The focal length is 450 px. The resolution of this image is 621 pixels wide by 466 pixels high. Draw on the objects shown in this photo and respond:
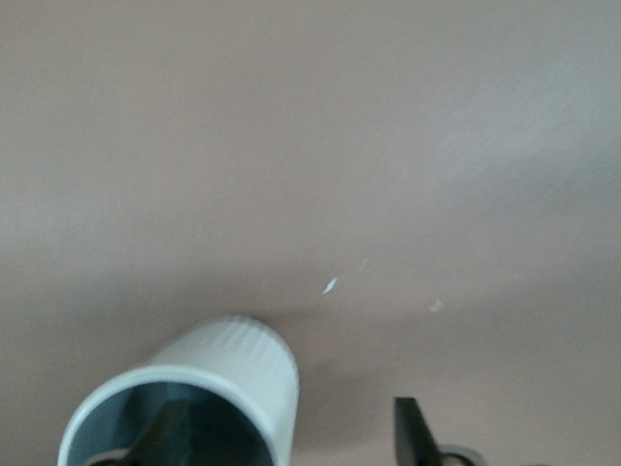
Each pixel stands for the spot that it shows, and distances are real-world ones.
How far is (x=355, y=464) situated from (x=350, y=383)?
0.160 feet

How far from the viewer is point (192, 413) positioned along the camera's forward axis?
215 millimetres

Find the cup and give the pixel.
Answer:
[237,377]

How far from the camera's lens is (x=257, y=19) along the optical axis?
0.247 metres

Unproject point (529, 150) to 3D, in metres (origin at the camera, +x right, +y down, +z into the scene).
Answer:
(0.120, -0.045, 0.243)

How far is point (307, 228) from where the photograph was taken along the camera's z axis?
0.250 m

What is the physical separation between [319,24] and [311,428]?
22.6cm

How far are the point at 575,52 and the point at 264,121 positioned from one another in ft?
0.566

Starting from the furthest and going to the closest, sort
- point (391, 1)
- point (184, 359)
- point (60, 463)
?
point (391, 1), point (184, 359), point (60, 463)

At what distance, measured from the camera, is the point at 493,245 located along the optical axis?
24.6 centimetres

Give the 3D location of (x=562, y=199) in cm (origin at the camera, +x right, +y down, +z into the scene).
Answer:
(13.9, -1.8, 24.3)

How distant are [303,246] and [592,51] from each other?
7.44 inches

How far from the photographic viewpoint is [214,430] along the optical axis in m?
0.214

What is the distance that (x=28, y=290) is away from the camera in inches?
10.14

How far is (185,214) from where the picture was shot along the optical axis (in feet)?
0.829

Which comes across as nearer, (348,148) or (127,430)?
(127,430)

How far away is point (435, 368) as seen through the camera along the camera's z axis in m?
0.249

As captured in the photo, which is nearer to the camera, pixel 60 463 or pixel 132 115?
pixel 60 463
